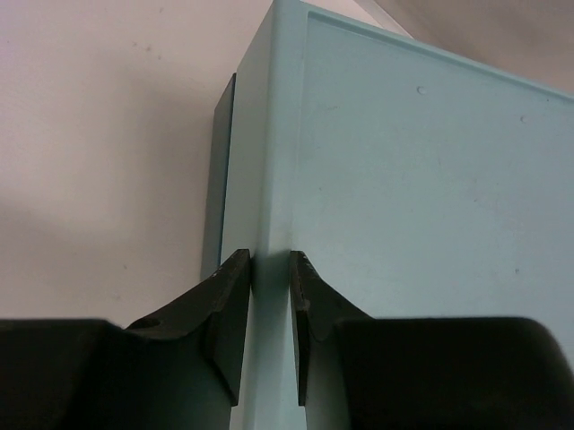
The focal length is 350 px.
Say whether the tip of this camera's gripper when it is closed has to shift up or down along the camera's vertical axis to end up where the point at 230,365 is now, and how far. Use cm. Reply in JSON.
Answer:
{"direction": "down", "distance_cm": 1.7}

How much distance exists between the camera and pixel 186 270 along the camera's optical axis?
292mm

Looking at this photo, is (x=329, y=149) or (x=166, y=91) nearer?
(x=329, y=149)

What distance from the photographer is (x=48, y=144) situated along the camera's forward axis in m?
0.259

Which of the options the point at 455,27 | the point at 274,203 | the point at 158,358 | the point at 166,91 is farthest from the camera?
the point at 455,27

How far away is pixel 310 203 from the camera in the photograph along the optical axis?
162 millimetres

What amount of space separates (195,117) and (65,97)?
0.316 ft

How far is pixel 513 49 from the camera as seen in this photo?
14.13 inches

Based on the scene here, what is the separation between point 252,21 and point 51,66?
0.171m

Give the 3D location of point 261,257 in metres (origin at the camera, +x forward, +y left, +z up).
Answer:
(0.133, 0.011, -0.014)

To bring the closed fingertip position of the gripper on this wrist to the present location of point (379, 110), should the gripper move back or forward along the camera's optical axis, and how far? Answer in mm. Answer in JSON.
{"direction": "forward", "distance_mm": 30}

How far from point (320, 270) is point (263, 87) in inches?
3.33

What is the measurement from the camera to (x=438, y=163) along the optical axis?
0.188 m

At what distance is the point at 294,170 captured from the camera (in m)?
0.140

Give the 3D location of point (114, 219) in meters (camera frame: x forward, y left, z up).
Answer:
(0.273, 0.137, 0.001)

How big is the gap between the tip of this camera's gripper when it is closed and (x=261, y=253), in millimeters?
17

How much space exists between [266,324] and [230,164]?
0.103m

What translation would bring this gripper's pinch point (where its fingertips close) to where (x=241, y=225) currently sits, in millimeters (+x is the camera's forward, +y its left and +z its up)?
(10, 16, 14)

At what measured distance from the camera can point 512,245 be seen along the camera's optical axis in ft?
0.662

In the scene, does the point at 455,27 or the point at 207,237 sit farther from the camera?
the point at 455,27

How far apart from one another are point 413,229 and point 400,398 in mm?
159

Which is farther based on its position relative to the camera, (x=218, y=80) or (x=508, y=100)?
(x=218, y=80)

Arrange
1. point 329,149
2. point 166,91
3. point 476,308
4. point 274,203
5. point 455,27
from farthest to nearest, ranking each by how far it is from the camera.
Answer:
point 455,27 → point 166,91 → point 476,308 → point 329,149 → point 274,203

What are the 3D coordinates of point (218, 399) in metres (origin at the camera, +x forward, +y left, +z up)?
(0.066, 0.013, -0.034)

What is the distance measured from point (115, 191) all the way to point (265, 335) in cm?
20.4

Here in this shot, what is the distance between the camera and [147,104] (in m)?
0.286

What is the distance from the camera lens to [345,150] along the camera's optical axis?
0.560ft
